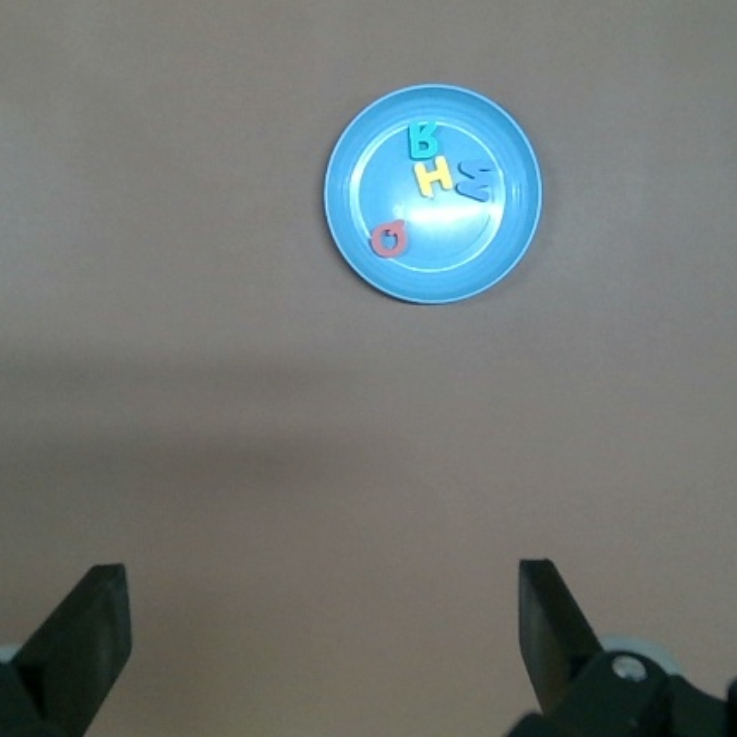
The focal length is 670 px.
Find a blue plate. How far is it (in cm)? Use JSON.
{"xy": [431, 192], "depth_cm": 61.9}
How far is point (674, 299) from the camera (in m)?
0.630
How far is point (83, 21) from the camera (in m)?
0.616
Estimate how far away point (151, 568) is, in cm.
65.3
